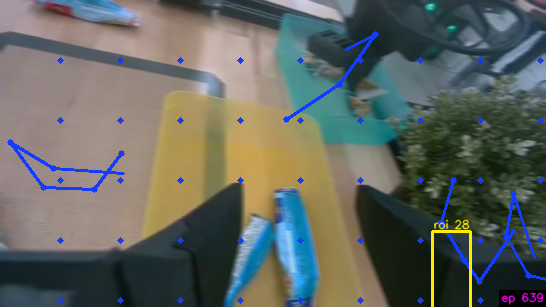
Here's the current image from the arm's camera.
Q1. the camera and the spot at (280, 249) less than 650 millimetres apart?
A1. Yep.

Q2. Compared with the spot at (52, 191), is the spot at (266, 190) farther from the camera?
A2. Yep.

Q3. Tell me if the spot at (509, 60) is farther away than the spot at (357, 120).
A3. Yep.

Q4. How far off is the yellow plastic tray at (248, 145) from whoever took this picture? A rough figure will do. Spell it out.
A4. Three hundred eighty-four millimetres.

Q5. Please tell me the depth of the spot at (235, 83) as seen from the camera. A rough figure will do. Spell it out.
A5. Four hundred fifty-two millimetres.

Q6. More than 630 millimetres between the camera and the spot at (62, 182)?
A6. Nope.

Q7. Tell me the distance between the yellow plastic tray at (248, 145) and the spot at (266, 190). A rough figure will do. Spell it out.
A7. Seventy-two millimetres.

